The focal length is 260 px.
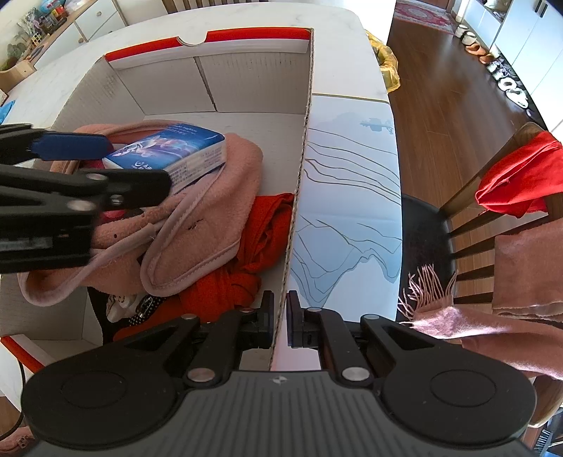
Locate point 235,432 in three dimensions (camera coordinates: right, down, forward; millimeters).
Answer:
(-11, 38, 43)

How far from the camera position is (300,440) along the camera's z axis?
41 mm

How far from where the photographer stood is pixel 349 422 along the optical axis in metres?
0.05

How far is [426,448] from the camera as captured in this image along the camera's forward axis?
35mm

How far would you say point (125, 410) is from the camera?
4.2 cm

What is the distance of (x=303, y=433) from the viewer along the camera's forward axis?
4.3cm

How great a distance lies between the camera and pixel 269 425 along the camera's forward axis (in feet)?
0.15

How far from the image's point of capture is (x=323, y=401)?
0.175 feet

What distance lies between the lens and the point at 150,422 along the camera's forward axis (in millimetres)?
42

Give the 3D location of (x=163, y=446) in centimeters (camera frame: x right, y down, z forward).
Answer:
(-2.6, 4.0, 3.6)
